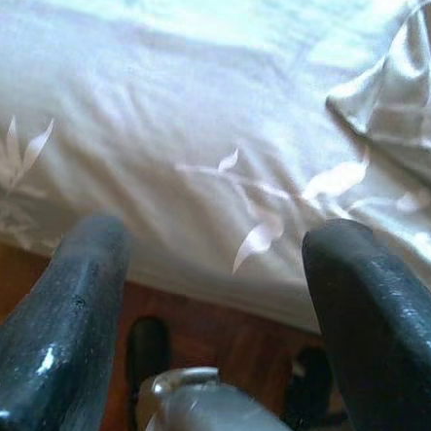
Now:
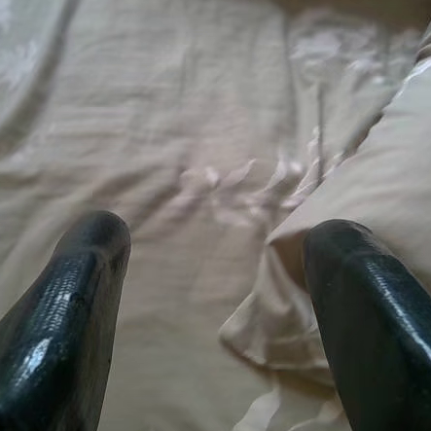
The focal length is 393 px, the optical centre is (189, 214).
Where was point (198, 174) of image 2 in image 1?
out of view
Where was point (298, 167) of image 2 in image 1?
out of view
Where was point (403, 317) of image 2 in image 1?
on the gripper
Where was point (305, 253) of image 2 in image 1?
on the gripper
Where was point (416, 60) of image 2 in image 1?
out of view
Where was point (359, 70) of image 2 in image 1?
out of view
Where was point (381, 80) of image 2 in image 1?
out of view
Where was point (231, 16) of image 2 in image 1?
out of view
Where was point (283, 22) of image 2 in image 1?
out of view
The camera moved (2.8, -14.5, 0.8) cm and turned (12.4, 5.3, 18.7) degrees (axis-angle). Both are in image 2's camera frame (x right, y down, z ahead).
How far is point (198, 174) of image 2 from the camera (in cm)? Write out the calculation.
In image 1: out of view, so can't triangulate
Depth by eye: about 37.9 cm
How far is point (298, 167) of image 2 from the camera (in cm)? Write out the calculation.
In image 1: out of view, so can't triangulate
Depth by eye: about 39.4 cm
